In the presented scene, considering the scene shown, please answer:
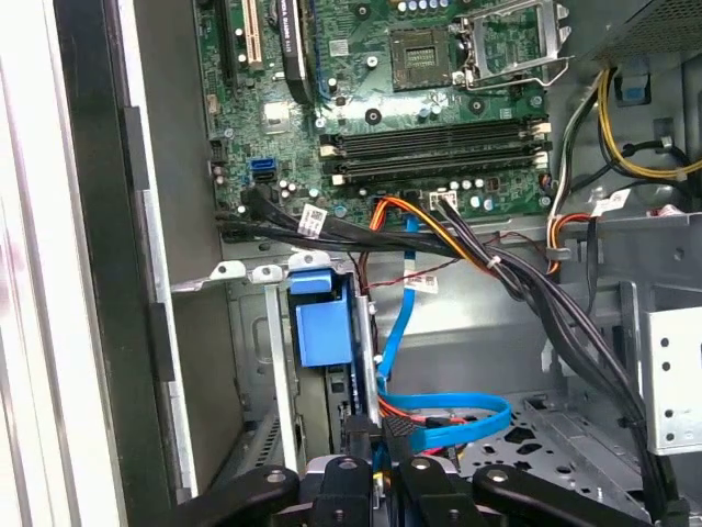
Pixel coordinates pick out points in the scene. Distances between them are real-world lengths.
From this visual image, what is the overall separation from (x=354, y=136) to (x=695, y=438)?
0.826ft

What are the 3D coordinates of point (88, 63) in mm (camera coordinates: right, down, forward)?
(-97, -76, 160)

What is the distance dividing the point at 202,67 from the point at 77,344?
0.23 meters

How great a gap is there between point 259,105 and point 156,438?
0.23 m

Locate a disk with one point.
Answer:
(353,412)

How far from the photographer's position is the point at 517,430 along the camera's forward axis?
0.987 ft

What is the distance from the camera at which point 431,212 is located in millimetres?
296

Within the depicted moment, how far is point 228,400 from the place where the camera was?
30.2cm

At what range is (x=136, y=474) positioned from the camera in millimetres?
169

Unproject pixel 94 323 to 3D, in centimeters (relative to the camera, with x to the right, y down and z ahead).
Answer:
(-9.9, 2.1, 16.9)

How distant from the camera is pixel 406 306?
0.886 feet

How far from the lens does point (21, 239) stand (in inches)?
6.49

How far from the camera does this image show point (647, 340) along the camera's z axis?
0.583ft

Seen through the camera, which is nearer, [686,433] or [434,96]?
[686,433]

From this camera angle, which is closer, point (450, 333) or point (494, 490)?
point (494, 490)

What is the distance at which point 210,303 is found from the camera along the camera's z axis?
290mm

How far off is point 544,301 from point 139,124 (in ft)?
0.71

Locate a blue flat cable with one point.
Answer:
(446, 401)

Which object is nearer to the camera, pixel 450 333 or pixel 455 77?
pixel 455 77
